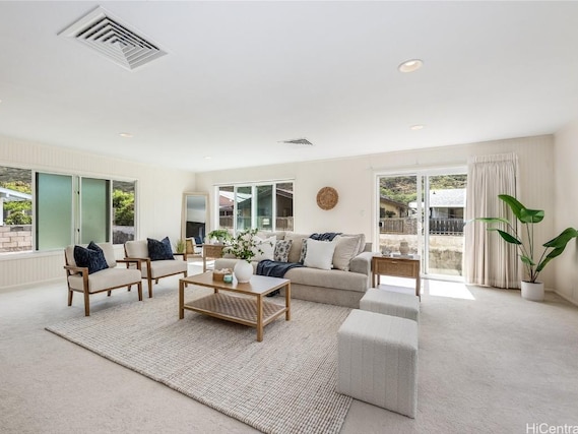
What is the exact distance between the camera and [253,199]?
6.95 meters

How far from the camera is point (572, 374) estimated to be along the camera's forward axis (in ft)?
6.83

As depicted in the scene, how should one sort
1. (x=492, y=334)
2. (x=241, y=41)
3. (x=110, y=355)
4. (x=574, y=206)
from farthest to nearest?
(x=574, y=206) → (x=492, y=334) → (x=110, y=355) → (x=241, y=41)

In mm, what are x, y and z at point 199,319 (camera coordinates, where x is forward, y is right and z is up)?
(3063, -1049, -1197)

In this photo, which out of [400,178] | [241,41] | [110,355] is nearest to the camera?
[241,41]

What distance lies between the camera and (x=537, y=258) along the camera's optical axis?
4.26 meters

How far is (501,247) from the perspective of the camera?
4.44m

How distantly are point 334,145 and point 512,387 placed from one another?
3.81 metres

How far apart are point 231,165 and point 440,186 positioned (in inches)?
181

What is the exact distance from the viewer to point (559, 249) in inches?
144

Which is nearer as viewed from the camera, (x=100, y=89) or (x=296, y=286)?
(x=100, y=89)

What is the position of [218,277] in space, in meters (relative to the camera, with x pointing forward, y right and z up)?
(3.20, -0.86, -0.74)

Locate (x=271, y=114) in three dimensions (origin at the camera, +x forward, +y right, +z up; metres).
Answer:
(3.22, -0.22, 1.25)

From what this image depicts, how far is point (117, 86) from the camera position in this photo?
8.16 ft

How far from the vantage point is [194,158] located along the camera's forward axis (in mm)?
5653

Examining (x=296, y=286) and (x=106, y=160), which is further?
(x=106, y=160)

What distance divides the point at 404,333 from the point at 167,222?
21.1 ft

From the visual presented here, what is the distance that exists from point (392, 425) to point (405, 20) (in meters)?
2.47

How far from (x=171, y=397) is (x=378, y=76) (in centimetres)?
299

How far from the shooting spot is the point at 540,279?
4324 millimetres

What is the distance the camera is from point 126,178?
580cm

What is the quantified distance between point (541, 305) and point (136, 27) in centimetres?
538

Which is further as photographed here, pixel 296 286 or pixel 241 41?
pixel 296 286
